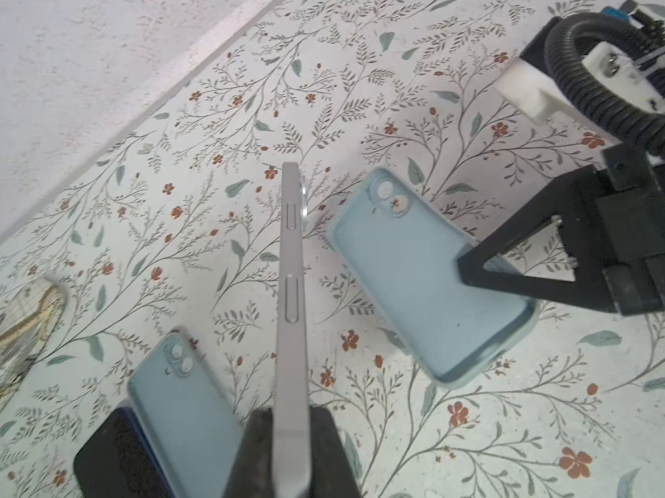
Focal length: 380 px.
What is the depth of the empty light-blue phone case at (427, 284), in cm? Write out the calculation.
Actual span ~ 14.4 cm
Opposite edges: (345, 203), (498, 354)
Span in pixels = sqrt((498 - 345)**2 + (354 - 203)**2) = 215 px
Depth = focal length * actual span / span in pixels = 380 * 14.4 / 215 = 25.5 cm
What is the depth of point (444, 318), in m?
0.24
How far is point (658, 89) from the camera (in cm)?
18.5
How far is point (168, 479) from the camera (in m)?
0.32
